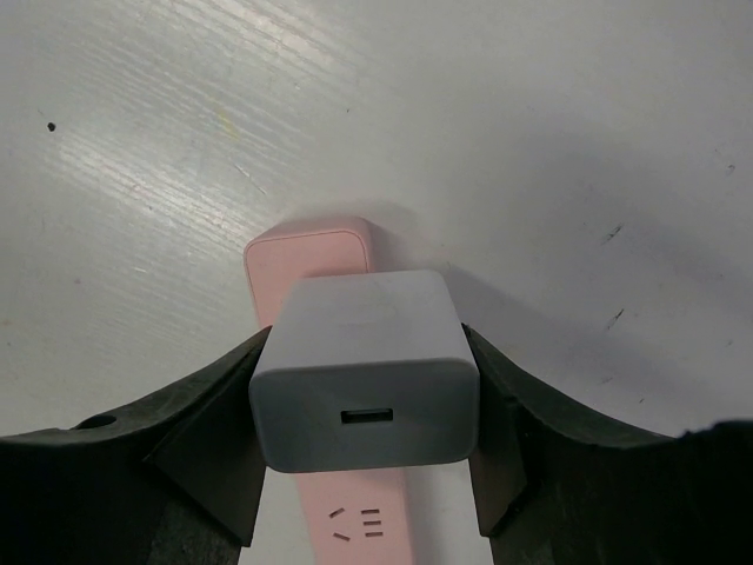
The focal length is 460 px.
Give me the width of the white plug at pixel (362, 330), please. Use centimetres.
Roughly 5.1 cm.

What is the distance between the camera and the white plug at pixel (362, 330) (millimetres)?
The white plug at pixel (362, 330) sits about 119 mm away.

